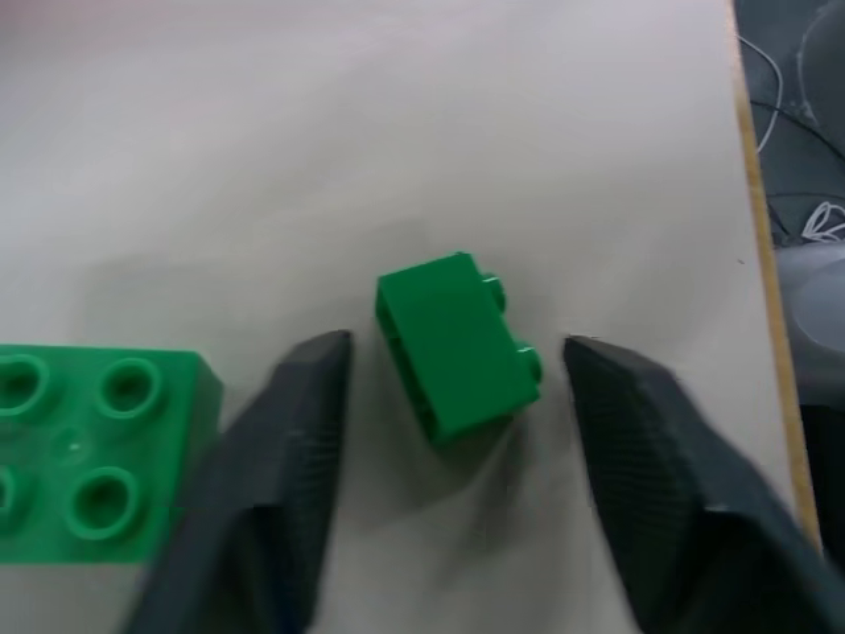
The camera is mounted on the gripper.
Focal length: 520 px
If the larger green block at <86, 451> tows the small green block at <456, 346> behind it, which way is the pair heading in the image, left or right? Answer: left
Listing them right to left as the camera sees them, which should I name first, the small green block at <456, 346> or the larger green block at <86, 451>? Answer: the small green block
